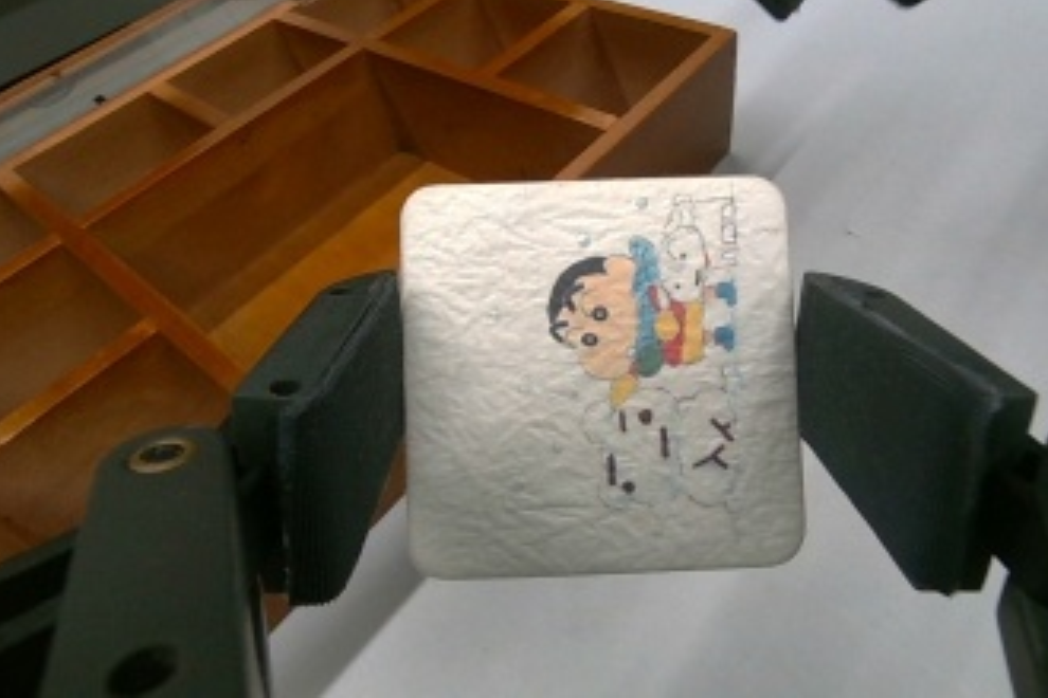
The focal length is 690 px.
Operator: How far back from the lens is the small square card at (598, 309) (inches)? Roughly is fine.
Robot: 4
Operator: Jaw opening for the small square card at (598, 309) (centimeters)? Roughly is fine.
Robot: 5
